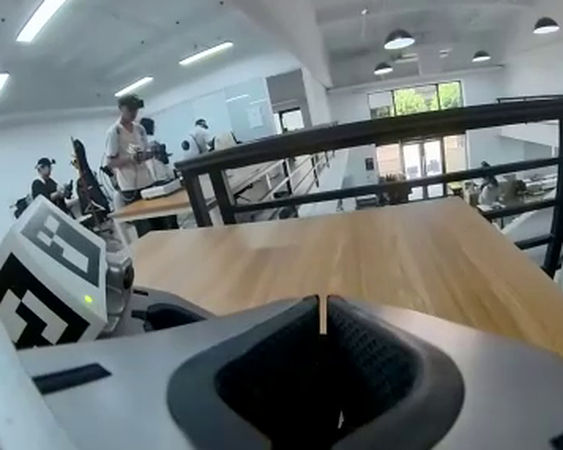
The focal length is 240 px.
Q1. At what distance from the camera does the surface at column 475, row 212 appear?
A1. Close to 0.49 m.

Q2. Which of these two is further from the camera: the surface at column 126, row 18, the surface at column 451, row 202?
A2. The surface at column 126, row 18 is farther.

Q3. camera-to-surface at column 331, row 15 minus camera-to-surface at column 384, row 275?
A3. Depth difference is 3.27 m.

Q4. So how far away from us is the surface at column 428, row 52 in this picture?
A4. The depth is 4.22 m.

Q5. Tell me how far into the scene the surface at column 178, row 2 sits, measured from the camera.
A5. Maybe 2.78 m.

